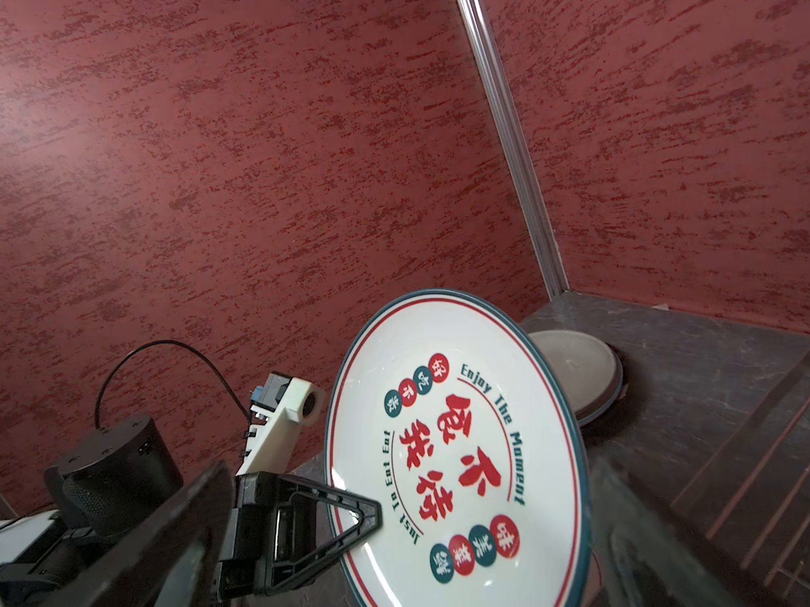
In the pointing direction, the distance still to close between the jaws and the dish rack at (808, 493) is 12.5 centimeters.
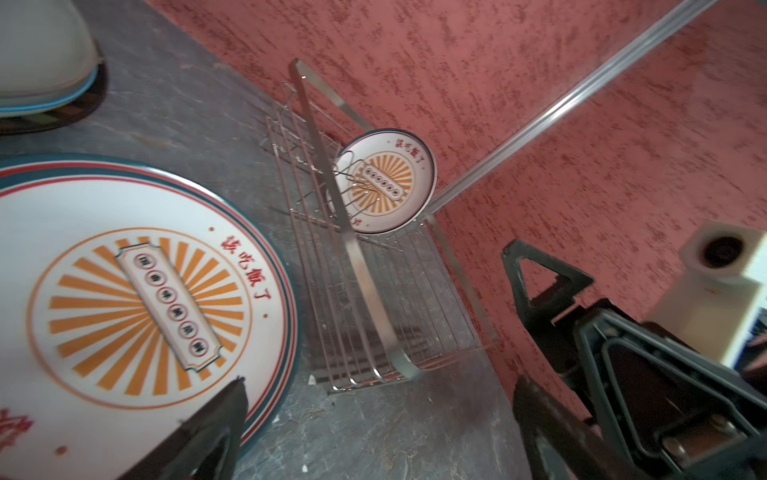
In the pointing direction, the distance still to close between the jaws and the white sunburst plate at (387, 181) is 35.7 centimeters.
